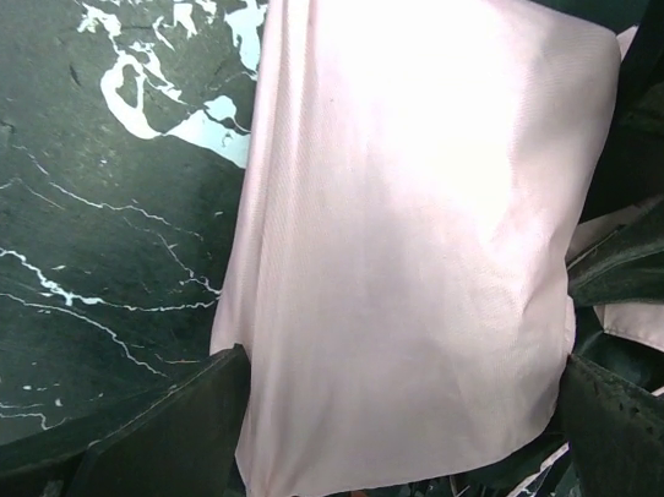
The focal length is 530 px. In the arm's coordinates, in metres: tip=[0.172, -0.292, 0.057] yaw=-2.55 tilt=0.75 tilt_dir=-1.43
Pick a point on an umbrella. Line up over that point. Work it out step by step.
Umbrella: at (413, 245)
Spot straight below the gripper: (399, 362)
Gap right in the image ~ -0.004 m
Gap up in the image ~ 0.035 m
Image right, in the arm's axes = (cos(yaw), sin(yaw)) = (cos(-2.55), sin(-2.55)) = (-0.830, -0.558)
Image up, in the arm's axes = (-sin(yaw), cos(yaw)) = (0.558, -0.830)
Move = gap right * image right + gap up * image up = -0.004 * (-0.830, -0.558) + 0.035 * (0.558, -0.830) = (0.023, -0.027) m
Target = tip + move = (0.172, -0.292) + (0.023, -0.027) = (0.195, -0.319) m
Distance to move = sqrt(0.023**2 + (-0.027)**2) = 0.035 m
Lined up before the move (within 0.02 m)? 0.035 >= 0.02, so no
